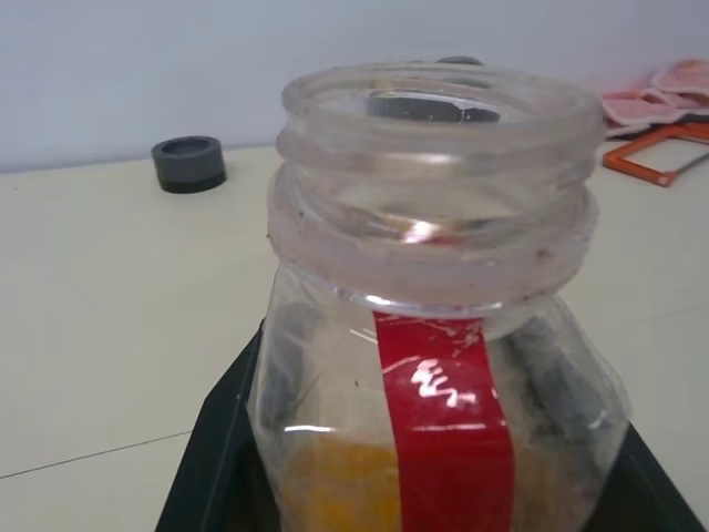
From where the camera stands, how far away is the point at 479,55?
0.44m

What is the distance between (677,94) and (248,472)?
66.5 cm

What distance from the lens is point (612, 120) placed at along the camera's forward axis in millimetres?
507

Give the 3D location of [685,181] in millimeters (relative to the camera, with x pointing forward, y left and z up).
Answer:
(413, -317, 83)

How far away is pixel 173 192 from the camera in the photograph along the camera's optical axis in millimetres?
398

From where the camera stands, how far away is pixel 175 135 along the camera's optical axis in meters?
0.45

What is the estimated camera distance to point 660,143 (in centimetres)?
48.9

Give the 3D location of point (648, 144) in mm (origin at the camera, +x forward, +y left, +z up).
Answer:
(478, -326, 137)

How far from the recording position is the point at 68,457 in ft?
0.60

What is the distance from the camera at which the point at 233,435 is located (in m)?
0.06

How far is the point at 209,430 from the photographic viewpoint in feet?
0.21

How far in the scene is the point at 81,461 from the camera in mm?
182

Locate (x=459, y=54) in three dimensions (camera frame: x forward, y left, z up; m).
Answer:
(0.426, -0.103, 0.210)
